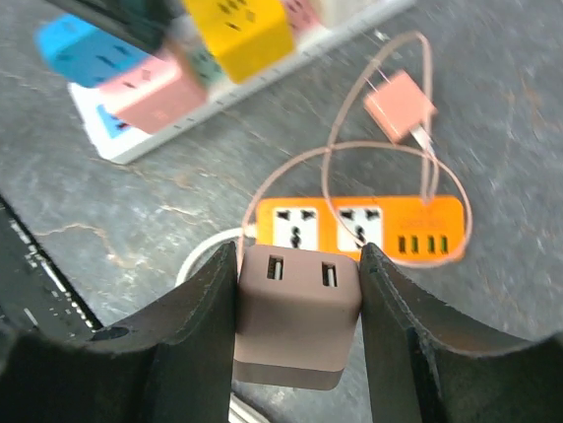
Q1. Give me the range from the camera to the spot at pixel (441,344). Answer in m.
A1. Approximately 0.063 m.

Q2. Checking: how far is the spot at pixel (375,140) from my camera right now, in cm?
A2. It's 35.7 cm away.

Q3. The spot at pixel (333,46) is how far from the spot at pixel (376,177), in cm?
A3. Just about 12.0 cm.

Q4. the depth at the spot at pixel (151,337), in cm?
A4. It's 7.2 cm away.

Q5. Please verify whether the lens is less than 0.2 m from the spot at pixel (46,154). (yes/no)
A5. no

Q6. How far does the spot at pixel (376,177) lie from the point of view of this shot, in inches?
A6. It's about 14.0 in away.

